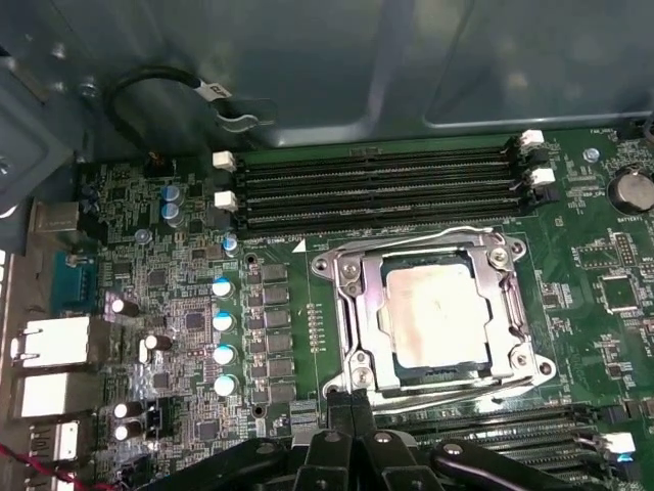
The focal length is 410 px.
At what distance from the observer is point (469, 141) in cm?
20.7

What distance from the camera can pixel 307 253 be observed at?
0.623 ft

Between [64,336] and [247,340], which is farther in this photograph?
[247,340]

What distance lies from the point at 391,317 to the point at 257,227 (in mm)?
73

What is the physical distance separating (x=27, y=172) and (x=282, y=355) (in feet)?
0.38

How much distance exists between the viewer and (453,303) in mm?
177

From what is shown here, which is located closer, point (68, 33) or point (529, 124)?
point (68, 33)

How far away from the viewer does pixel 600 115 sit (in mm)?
208

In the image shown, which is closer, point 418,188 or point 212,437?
point 212,437

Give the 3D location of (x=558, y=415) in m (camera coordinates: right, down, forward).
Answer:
(0.099, 0.070, 0.170)

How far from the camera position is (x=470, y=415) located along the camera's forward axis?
170 mm

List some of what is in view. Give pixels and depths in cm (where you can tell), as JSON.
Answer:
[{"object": "thin wire locking lever", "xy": [460, 397]}, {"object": "cpu cover", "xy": [358, 307], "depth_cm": 17.8}]

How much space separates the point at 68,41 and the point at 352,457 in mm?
153

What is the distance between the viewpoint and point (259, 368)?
0.17 meters

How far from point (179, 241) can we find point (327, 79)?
99 mm

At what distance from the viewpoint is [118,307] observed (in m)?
0.17

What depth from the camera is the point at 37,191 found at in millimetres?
164

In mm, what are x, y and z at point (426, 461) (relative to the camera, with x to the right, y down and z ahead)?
(26, 55, 104)
